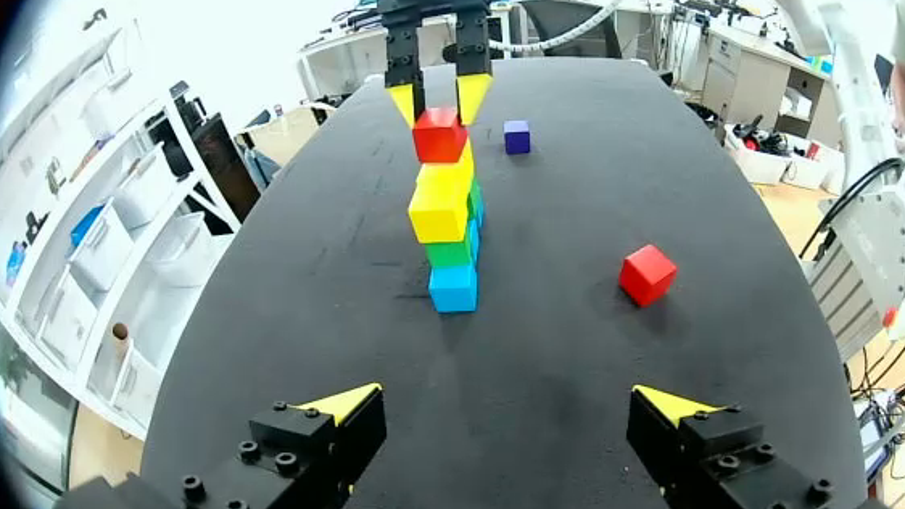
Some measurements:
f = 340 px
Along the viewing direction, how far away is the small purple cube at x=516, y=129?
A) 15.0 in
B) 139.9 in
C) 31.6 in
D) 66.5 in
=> A
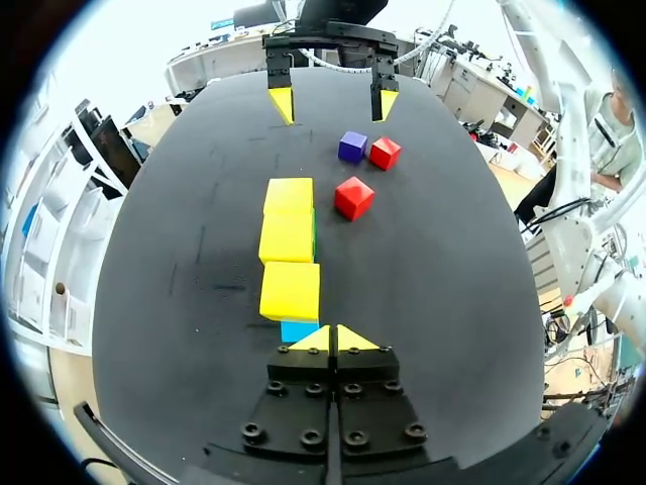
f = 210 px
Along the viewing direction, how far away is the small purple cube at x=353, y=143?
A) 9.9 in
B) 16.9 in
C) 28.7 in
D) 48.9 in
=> A
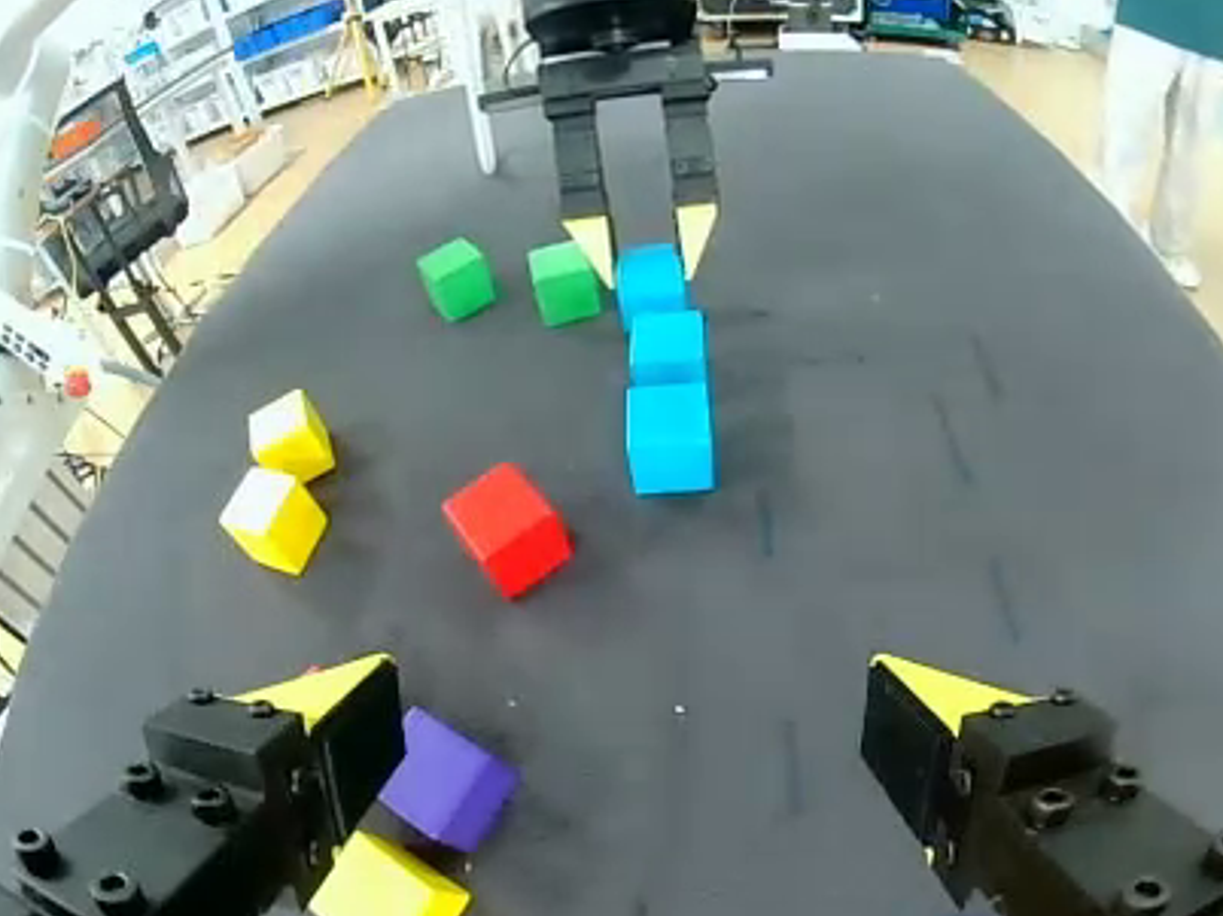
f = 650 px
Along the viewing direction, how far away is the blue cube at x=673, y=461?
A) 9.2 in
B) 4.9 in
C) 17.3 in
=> A
